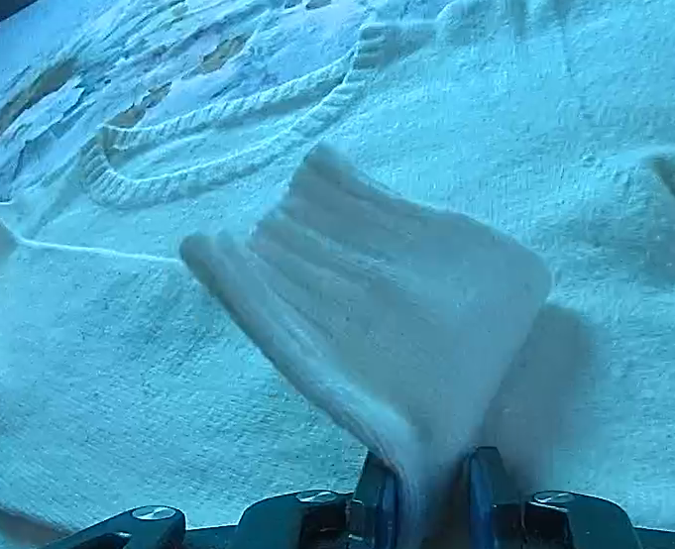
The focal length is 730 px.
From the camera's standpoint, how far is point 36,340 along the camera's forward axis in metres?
0.29

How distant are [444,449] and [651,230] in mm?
92

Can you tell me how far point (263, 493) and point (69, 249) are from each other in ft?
0.65

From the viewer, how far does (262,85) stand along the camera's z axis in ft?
1.27

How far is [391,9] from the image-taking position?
0.38m

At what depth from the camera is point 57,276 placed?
31.5cm

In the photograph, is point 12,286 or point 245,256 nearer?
point 245,256

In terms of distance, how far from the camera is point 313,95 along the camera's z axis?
345 millimetres

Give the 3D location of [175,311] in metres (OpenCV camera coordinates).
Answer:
(-0.052, 0.012, 0.235)

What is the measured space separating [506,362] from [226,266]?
61 millimetres

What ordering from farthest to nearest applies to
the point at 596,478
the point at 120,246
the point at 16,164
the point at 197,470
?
1. the point at 16,164
2. the point at 120,246
3. the point at 197,470
4. the point at 596,478

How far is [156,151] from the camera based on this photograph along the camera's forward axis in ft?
1.24

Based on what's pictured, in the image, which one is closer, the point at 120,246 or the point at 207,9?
the point at 120,246

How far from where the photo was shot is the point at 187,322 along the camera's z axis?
22.8 cm

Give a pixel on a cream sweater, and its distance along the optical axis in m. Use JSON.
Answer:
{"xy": [636, 118], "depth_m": 0.225}

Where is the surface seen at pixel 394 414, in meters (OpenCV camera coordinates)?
(0.010, 0.025, 0.131)

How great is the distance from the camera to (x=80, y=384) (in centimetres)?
23.9

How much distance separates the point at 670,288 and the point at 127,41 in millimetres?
544
